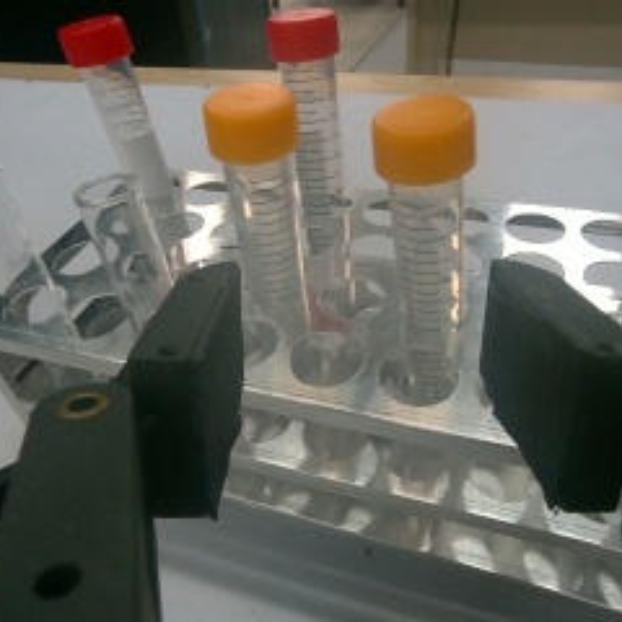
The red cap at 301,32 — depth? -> About 15.9cm from the camera.
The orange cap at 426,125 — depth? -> About 11.0cm from the camera.
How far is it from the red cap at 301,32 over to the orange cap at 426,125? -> 7.0cm
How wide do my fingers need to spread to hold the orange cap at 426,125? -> 2.0cm
